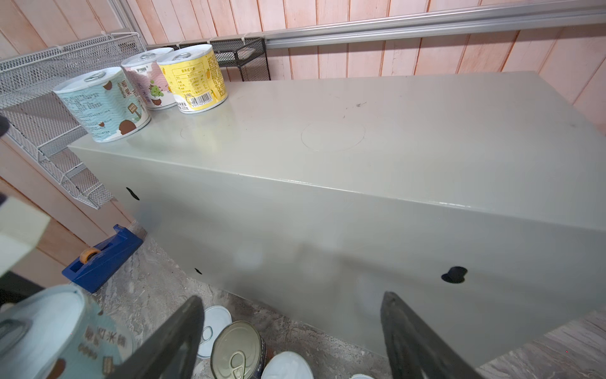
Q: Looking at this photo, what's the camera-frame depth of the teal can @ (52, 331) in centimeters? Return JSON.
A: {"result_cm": 13.5}
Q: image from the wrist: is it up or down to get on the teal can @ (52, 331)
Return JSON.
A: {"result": "down"}
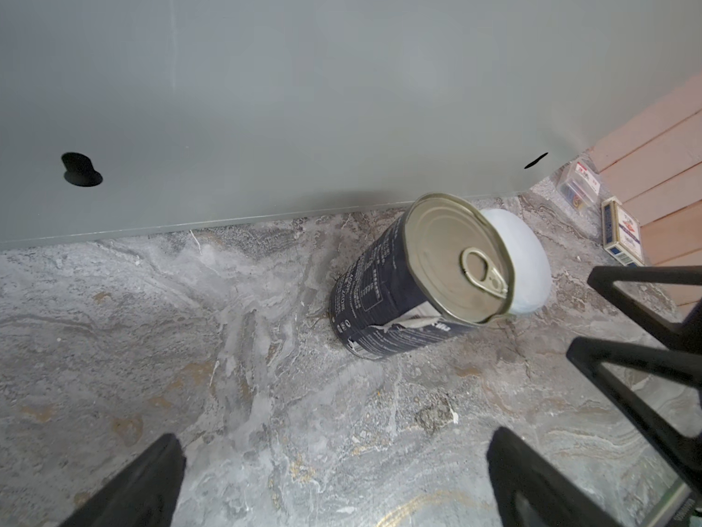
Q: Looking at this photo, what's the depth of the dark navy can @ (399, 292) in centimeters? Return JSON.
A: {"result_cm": 16.2}
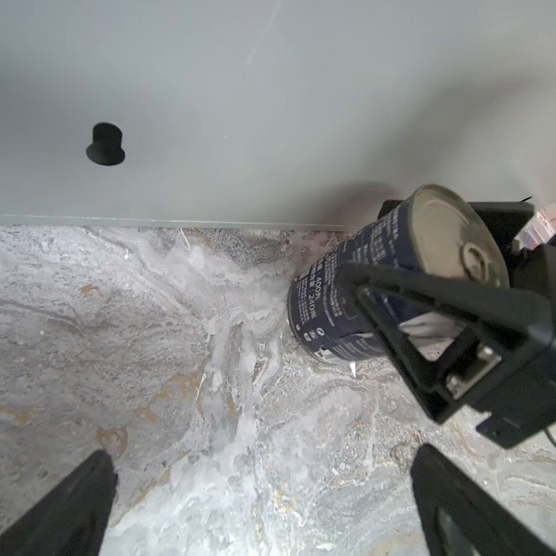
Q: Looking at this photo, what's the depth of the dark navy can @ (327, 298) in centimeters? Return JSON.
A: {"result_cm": 19.3}
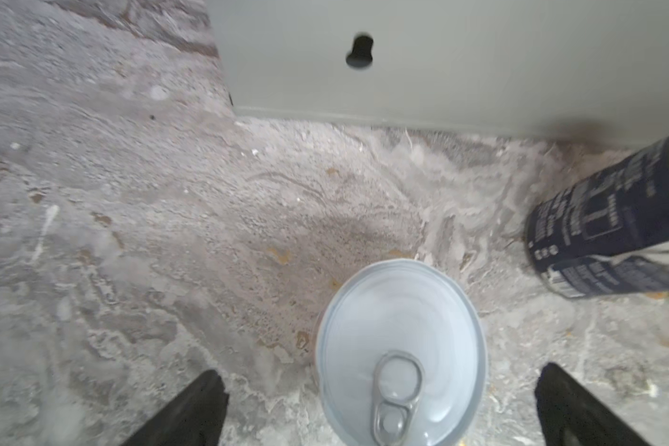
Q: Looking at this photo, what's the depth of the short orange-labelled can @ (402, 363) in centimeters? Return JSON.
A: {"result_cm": 13.4}
